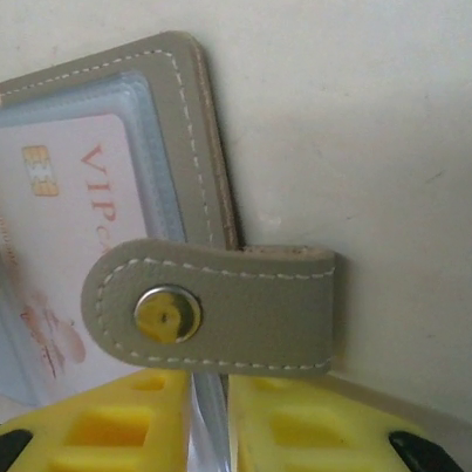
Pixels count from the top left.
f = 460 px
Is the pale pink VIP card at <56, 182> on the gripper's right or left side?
left
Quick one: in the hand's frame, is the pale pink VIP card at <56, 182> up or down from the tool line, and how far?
up: 3.4 cm
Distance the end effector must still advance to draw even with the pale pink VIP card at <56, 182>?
~2.5 cm
